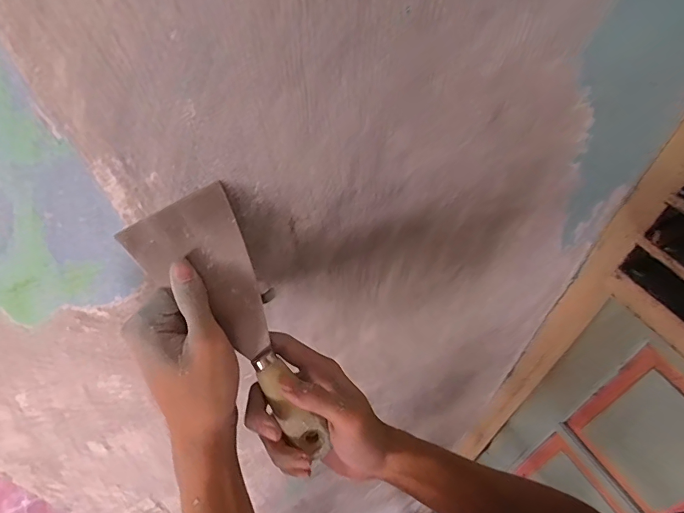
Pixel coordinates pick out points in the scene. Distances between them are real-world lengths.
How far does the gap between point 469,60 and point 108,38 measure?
0.235m

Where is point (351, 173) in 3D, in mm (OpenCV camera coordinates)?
(8, -66, 339)

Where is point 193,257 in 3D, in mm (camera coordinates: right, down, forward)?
(-99, 0, 290)

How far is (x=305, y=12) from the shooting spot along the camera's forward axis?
0.782 ft

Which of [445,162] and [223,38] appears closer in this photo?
[223,38]

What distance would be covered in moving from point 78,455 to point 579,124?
61.3 centimetres

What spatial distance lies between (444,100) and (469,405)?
105.2 centimetres

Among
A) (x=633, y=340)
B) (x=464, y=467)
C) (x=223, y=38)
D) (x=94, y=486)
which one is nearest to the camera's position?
(x=223, y=38)

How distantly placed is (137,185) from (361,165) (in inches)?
6.28

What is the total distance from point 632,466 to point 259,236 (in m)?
1.056

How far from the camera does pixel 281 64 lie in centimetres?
25.3

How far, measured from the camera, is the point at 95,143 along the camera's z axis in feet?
0.771

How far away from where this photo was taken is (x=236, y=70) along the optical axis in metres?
0.244

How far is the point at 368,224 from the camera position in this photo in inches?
15.33

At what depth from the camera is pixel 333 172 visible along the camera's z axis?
1.084 feet

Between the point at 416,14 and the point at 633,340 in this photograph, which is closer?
the point at 416,14

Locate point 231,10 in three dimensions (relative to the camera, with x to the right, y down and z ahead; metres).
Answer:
(-0.056, -0.126, 0.220)

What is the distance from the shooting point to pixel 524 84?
0.363 m

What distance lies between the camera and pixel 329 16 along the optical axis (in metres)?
0.246

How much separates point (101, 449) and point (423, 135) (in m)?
0.432

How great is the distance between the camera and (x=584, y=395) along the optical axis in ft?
3.212

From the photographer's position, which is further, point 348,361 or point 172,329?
point 348,361

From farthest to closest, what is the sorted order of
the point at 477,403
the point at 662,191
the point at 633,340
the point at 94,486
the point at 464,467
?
the point at 477,403 > the point at 633,340 > the point at 662,191 > the point at 94,486 > the point at 464,467
